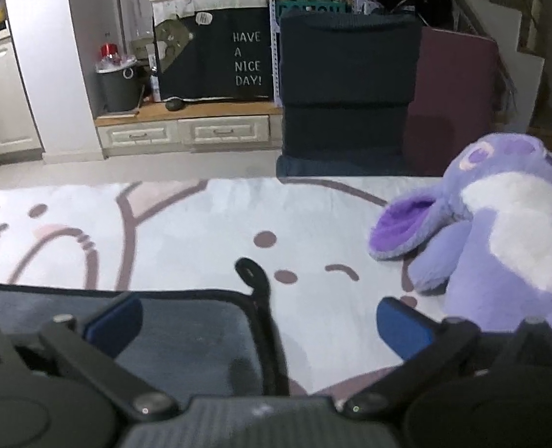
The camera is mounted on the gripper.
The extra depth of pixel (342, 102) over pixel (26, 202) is 0.577m.
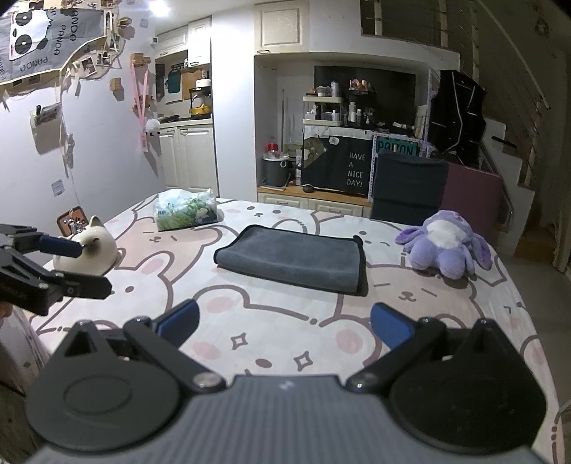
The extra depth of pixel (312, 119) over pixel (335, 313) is 1.698m.
